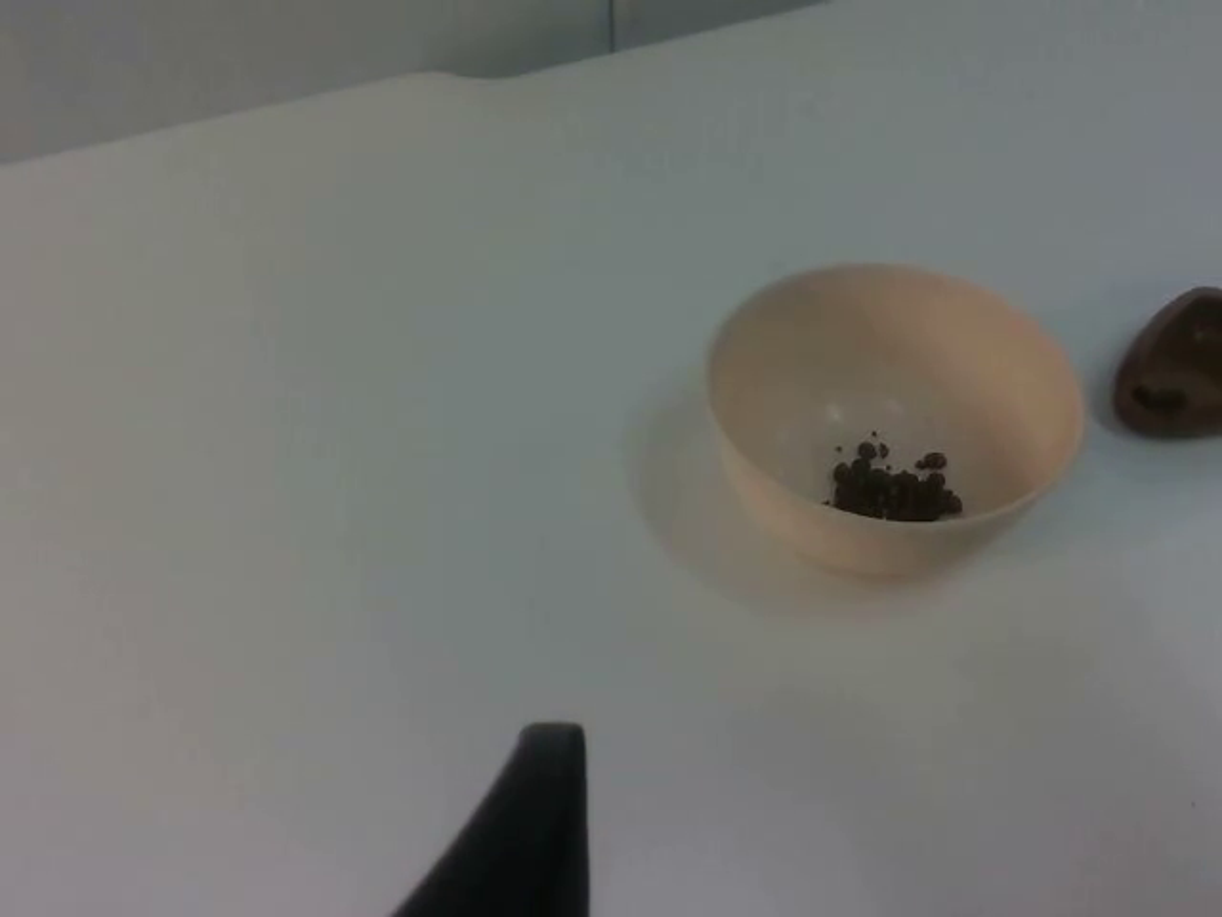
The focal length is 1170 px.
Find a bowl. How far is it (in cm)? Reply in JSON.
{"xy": [842, 354], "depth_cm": 52.7}
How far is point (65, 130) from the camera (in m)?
0.679
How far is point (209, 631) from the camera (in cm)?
47.0
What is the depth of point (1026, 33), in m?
0.767
